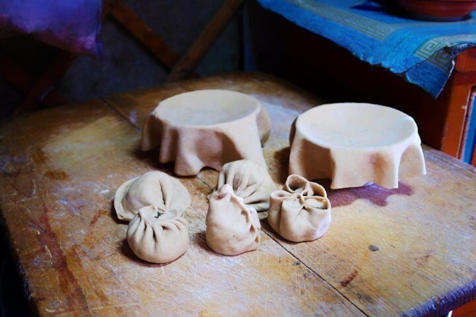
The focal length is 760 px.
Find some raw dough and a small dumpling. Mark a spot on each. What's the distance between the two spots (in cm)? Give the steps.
Raw dough: pixel (355, 145), depth ≈ 75.6 cm
Small dumpling: pixel (150, 194), depth ≈ 72.0 cm
Gap in the image plane ≈ 20.4 cm
Depth gap = 75.6 - 72.0 = 3.6 cm
Distance = √(gap in the image plane² + depth gap²) = √(20.4² + 3.6²) = 20.7 cm
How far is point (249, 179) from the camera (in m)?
0.742
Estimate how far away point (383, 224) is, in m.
0.713
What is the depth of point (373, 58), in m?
0.848
